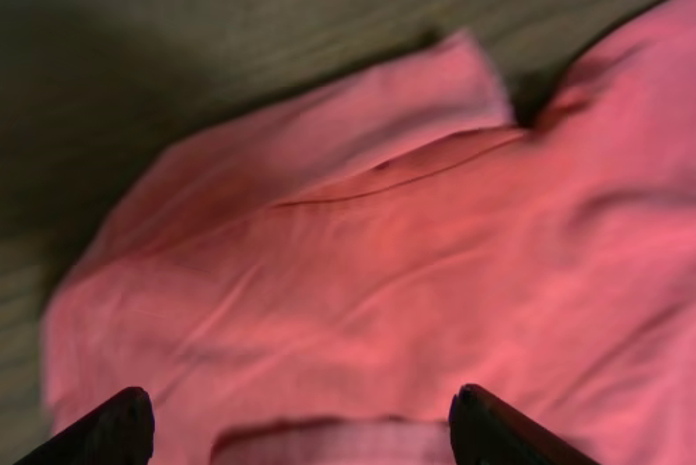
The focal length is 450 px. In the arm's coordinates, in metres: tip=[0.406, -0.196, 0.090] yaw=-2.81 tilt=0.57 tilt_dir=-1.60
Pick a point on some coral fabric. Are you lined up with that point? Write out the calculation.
Coral fabric: pixel (375, 249)
Going straight down, the gripper lands at: (250, 345)
Offset right in the picture ≈ 0.055 m
Offset up in the picture ≈ 0.041 m
Picture right, in the arm's axes = (cos(yaw), sin(yaw)) = (cos(-2.81), sin(-2.81)) = (-0.946, -0.326)
Picture up, in the arm's axes = (-sin(yaw), cos(yaw)) = (0.326, -0.946)
Move = offset right * picture right + offset up * picture up = 0.055 * (-0.946, -0.326) + 0.041 * (0.326, -0.946) = (-0.039, -0.057) m
Target = tip + move = (0.406, -0.196) + (-0.039, -0.057) = (0.367, -0.253) m
Distance to move = sqrt((-0.039)^2 + (-0.057)^2) = 0.069 m
Lined up (within 0.02 m)? 0.069 >= 0.02, so no
